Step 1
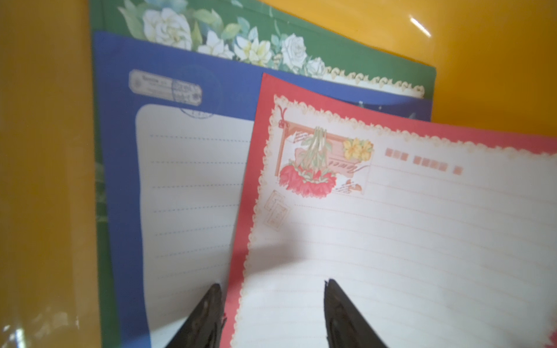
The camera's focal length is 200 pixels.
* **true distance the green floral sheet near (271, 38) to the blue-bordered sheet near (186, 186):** 0.071 metres
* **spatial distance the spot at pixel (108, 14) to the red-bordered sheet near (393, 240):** 0.154 metres
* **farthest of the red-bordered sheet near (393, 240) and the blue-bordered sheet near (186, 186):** the red-bordered sheet
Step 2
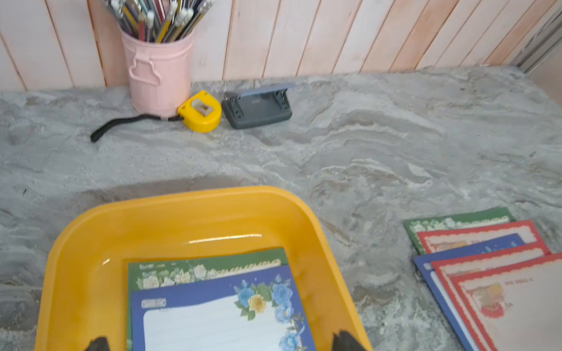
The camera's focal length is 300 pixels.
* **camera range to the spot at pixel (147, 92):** 0.371 metres
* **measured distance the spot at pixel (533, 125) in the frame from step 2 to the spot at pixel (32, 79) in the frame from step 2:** 0.840 metres
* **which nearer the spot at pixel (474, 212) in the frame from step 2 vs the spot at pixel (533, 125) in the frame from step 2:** the spot at pixel (474, 212) in the frame from step 2
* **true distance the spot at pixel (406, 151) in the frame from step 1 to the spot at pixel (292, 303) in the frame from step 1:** 0.098 metres
